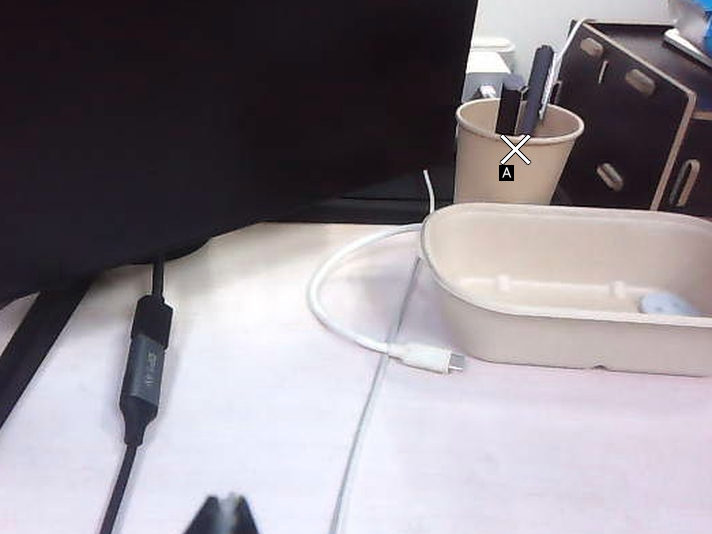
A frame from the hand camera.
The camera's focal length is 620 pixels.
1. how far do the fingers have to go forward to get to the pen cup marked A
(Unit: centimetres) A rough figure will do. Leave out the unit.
29
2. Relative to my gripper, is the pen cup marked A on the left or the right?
right
